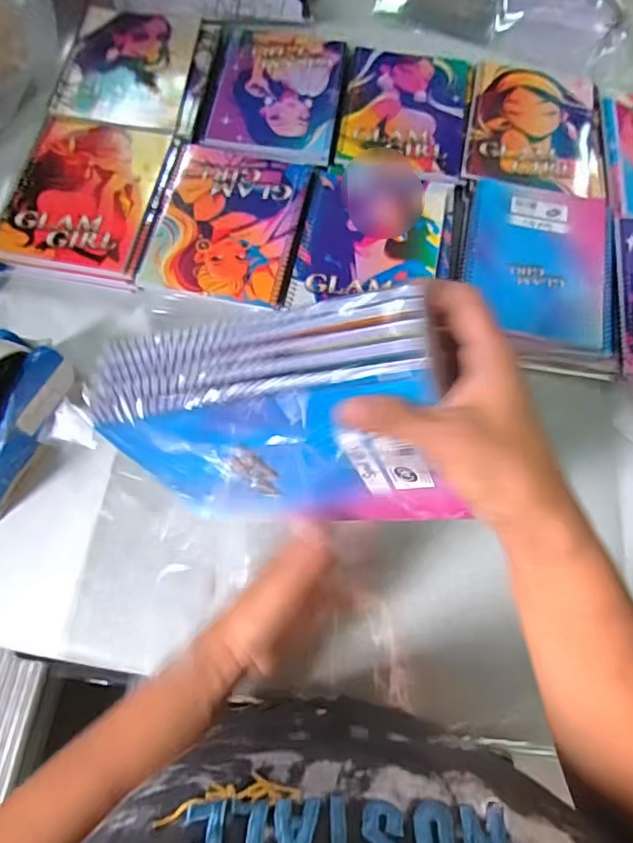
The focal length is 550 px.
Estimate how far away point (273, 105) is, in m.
0.673
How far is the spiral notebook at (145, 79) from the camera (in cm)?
67.9
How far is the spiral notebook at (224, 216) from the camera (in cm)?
59.9
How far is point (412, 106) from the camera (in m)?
0.660
